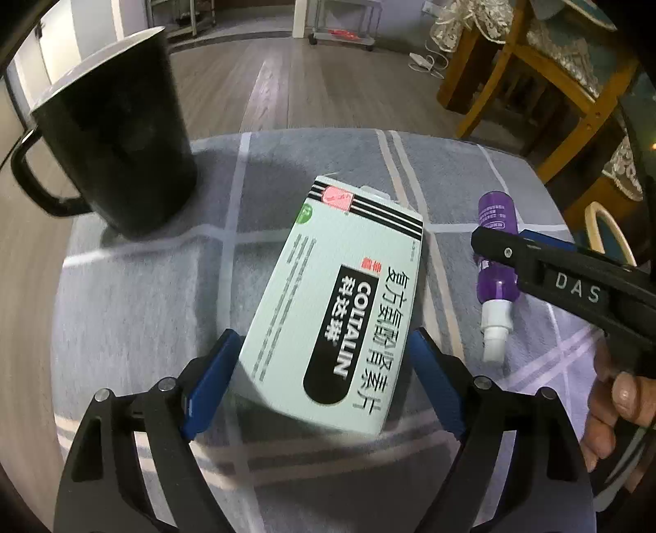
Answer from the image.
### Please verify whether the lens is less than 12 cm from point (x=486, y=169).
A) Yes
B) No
B)

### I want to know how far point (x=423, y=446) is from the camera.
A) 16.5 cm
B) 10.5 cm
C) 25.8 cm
B)

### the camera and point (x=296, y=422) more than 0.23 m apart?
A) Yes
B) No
B)

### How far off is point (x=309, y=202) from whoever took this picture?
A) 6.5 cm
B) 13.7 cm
B)

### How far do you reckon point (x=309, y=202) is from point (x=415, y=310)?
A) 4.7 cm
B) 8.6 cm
B)

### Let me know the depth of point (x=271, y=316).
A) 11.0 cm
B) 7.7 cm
A)

